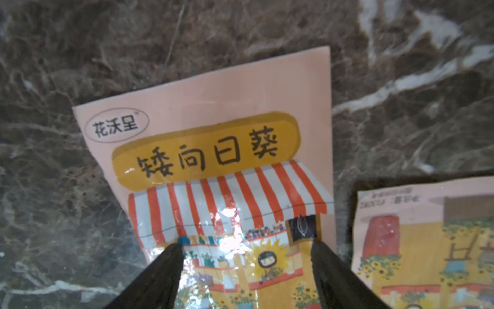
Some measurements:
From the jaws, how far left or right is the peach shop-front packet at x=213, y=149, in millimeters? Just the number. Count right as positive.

-16

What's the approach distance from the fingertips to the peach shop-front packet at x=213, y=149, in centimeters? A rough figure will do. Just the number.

1

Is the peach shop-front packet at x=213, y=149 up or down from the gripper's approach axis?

up

